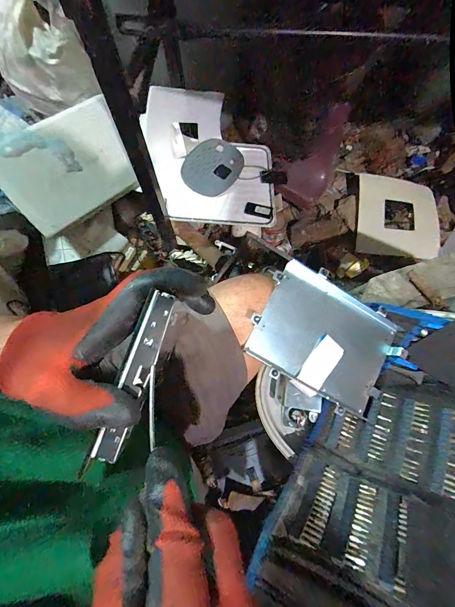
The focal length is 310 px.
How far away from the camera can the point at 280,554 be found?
31.8 centimetres

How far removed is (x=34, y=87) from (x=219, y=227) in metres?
0.607

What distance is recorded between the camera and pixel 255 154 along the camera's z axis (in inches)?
36.76

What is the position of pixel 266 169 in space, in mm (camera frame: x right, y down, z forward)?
(117, -400, 918)

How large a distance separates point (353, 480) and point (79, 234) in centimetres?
79.8

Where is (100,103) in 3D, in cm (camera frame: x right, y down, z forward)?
(-30.9, -48.9, 75.2)

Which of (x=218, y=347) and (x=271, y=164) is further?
(x=271, y=164)

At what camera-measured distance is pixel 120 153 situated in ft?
2.563

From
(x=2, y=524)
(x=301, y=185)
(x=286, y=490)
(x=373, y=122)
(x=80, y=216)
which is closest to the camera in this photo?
(x=2, y=524)

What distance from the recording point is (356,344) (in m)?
0.435

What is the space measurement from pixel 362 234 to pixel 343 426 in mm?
678

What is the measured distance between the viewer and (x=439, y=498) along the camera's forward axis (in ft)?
1.183

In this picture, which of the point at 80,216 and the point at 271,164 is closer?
the point at 80,216

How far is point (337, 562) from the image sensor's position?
0.305 meters

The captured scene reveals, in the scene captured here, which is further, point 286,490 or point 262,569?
point 286,490

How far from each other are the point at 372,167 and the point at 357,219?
27.2 centimetres

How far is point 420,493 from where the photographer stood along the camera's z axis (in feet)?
1.210

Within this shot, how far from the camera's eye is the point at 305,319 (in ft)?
1.381

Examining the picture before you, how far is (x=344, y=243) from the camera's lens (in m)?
0.936

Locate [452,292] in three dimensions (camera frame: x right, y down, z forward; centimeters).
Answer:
(38.4, -2.0, 52.5)

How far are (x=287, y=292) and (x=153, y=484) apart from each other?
0.298 m

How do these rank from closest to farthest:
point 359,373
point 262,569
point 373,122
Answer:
1. point 262,569
2. point 359,373
3. point 373,122

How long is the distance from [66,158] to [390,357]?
0.801 m
